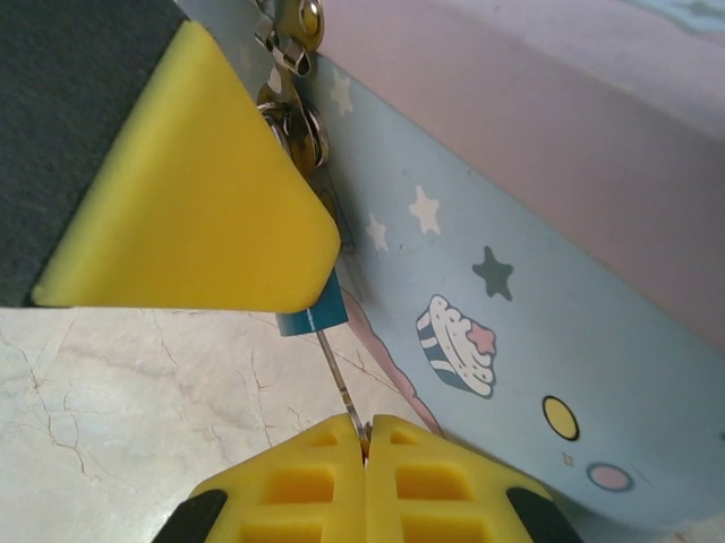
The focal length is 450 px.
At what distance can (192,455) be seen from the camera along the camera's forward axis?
0.158 metres

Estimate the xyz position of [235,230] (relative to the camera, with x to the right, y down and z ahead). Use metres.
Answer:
(-0.016, -0.006, 0.058)

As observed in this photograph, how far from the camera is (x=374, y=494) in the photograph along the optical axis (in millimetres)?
63

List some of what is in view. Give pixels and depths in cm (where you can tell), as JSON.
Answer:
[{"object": "tin", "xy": [534, 259]}, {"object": "hasp", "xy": [288, 27], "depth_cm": 7.2}, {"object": "key", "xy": [337, 380]}, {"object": "worktop", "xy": [136, 396], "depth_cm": 17.6}, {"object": "padlock", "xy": [307, 320], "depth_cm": 8.0}]

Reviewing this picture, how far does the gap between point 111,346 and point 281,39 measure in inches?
6.54

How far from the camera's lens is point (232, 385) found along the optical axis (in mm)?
166

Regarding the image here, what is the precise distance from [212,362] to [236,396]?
0.061ft

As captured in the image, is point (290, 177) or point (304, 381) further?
point (304, 381)

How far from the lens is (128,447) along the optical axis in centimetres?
16.7

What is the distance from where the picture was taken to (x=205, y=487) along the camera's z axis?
6.6 cm

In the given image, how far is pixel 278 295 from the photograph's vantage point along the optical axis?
0.069 m

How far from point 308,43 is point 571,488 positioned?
7.6 cm

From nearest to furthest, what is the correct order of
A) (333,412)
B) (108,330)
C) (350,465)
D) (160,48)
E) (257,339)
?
1. (160,48)
2. (350,465)
3. (333,412)
4. (257,339)
5. (108,330)

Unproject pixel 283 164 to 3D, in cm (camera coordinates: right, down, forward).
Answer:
(-1.0, -1.5, 6.1)

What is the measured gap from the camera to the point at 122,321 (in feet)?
0.643

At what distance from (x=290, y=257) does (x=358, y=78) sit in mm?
28

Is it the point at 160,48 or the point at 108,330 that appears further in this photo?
the point at 108,330

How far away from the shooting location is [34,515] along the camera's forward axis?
165 mm
